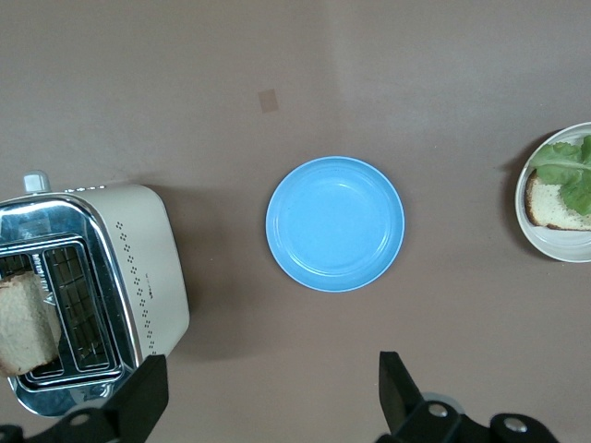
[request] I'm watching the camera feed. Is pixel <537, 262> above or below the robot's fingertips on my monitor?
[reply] In the image, pixel <537, 262> is above the robot's fingertips.
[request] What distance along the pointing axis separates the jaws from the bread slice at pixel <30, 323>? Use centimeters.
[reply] 20.5 cm ahead.
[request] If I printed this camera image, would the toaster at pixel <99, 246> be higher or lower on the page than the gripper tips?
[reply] The toaster at pixel <99, 246> is higher in the camera image.
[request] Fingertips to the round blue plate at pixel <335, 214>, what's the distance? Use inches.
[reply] 14.8 in.
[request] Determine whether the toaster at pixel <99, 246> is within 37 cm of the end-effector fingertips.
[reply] yes
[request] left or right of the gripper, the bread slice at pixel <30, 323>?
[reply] The bread slice at pixel <30, 323>? left.
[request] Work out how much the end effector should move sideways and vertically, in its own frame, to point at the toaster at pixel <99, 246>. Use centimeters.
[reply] The in-plane displacement from the gripper axis to the toaster at pixel <99, 246> amounts to 19.4 cm to the left and 2.3 cm up.
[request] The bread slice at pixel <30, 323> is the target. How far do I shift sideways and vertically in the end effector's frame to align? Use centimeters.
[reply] Go 27.4 cm to the left and 6.0 cm down.
